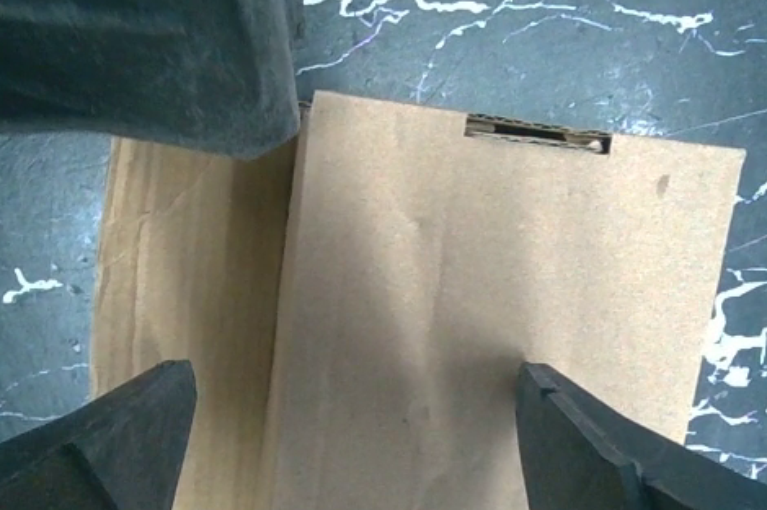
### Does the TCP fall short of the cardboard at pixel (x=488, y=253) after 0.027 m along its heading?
No.

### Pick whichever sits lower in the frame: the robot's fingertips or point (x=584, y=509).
Point (x=584, y=509).

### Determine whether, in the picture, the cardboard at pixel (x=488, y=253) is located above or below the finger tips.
Above.

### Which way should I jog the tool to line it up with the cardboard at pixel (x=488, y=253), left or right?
Right.

